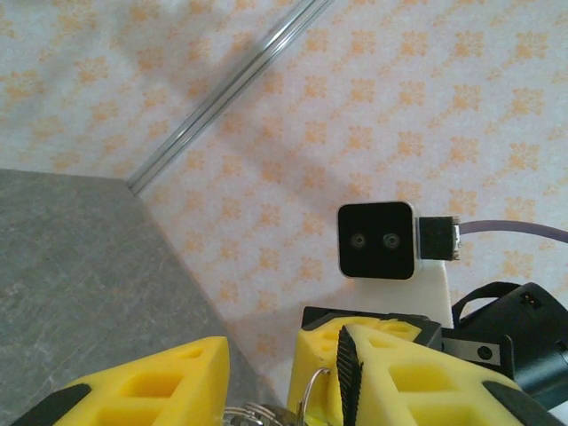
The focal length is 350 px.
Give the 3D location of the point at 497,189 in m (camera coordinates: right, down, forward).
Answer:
(0.387, -0.043, 0.616)

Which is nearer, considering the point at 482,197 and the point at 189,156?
the point at 482,197

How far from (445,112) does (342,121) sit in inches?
7.52

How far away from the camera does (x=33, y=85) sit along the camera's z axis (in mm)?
483

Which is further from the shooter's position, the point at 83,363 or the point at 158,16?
the point at 158,16

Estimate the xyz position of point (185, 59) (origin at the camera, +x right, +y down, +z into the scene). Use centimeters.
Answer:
(-16.9, -28.0, 62.7)

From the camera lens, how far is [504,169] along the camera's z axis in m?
0.61

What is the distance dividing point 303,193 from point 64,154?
1.494ft

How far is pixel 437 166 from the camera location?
646 mm

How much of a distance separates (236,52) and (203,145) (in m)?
0.21

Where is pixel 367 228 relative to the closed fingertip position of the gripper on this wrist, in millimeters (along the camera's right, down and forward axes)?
(46, -27, 94)

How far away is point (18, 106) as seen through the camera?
0.49 m

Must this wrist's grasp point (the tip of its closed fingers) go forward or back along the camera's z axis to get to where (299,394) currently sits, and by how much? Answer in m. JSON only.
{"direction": "forward", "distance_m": 0.024}

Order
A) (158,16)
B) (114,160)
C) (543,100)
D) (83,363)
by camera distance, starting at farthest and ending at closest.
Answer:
(114,160) → (543,100) → (158,16) → (83,363)

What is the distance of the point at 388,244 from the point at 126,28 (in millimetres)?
511

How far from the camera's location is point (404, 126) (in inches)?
26.11

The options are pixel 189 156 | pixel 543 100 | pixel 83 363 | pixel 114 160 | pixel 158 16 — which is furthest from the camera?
pixel 189 156

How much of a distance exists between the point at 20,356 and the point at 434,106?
0.73m

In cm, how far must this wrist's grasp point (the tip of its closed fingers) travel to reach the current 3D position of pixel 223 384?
1.9

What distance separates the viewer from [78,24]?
0.45 m

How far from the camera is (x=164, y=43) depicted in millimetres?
568

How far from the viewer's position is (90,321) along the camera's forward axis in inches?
19.73

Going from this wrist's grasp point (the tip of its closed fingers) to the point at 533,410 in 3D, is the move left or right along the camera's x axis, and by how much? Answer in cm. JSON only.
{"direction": "right", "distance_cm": 3.9}

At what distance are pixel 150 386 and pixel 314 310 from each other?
0.13 m

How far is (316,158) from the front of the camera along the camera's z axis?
0.72 meters

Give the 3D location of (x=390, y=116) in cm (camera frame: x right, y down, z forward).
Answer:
(21.4, -18.7, 67.1)

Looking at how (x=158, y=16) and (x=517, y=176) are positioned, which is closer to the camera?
(x=158, y=16)
